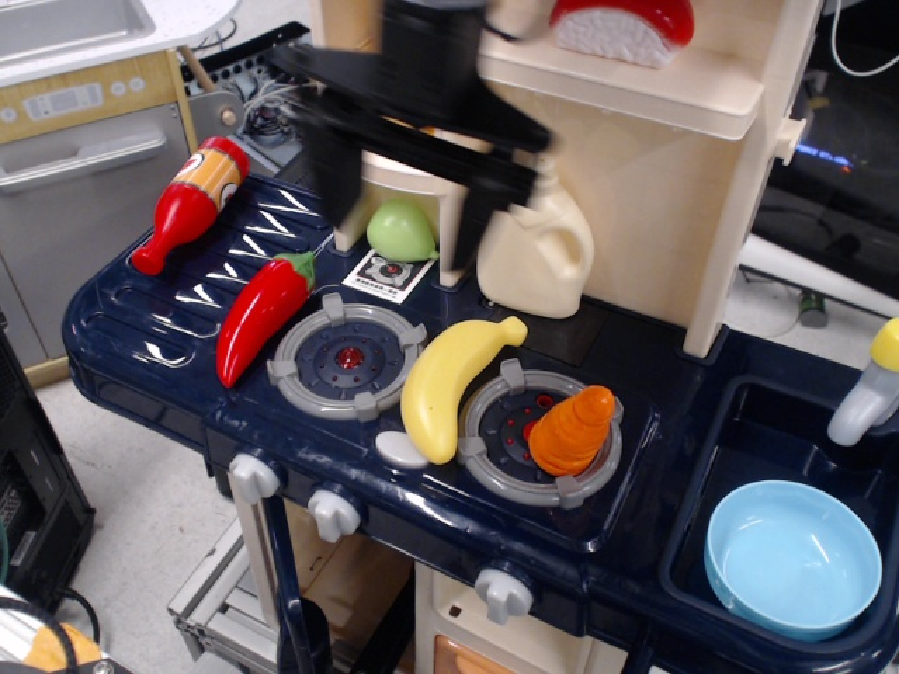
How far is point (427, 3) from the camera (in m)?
0.264
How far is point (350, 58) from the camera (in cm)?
31.8
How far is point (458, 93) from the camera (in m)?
0.309
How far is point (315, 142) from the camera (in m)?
0.323
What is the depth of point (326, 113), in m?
0.319
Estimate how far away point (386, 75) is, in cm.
29.5
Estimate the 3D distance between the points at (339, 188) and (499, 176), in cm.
7.7
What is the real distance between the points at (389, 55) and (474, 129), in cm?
3.8
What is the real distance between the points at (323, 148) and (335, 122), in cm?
1.0
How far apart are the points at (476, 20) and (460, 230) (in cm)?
7.7
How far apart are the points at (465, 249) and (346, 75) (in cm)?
7.9
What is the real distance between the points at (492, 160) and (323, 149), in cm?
6.5
